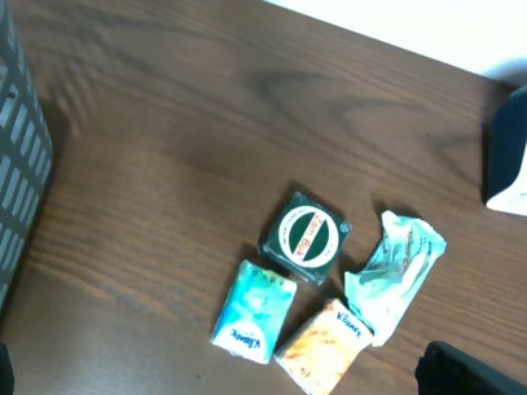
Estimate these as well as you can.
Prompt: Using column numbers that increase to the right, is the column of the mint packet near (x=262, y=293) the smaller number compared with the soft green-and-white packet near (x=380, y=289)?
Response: yes

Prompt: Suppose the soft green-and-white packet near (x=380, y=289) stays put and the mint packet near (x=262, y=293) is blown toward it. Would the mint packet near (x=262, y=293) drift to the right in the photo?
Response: yes

